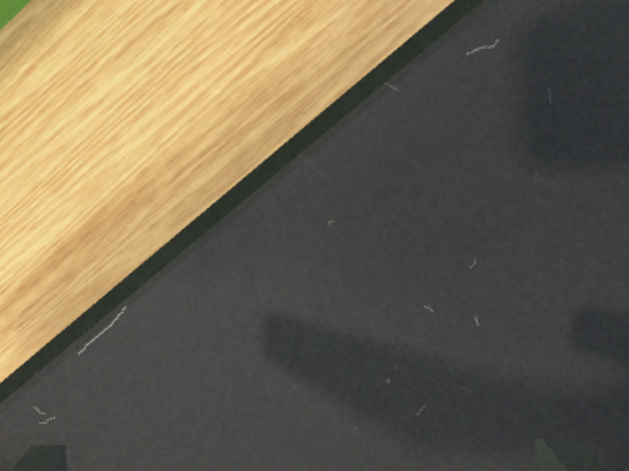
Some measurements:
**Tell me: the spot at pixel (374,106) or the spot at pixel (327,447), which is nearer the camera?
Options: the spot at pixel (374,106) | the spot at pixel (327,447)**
the spot at pixel (374,106)

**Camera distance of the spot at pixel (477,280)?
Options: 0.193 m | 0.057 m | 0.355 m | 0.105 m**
0.193 m

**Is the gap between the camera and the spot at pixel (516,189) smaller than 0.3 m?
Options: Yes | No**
Yes

